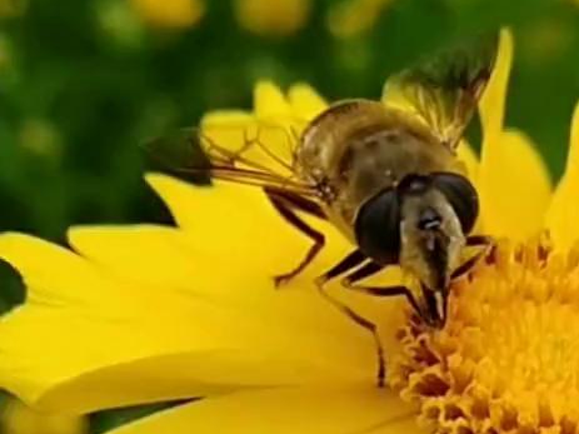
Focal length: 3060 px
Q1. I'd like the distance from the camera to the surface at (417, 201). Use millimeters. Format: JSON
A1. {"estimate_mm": 140}

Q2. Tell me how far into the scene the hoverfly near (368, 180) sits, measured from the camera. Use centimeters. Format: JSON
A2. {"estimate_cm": 14.3}

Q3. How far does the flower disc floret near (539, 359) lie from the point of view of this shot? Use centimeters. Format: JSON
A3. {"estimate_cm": 14.3}

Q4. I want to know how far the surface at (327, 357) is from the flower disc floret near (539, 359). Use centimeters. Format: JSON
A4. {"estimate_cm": 1.0}

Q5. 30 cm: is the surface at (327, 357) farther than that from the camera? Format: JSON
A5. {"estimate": false}

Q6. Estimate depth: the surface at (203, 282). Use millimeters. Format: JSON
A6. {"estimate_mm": 145}

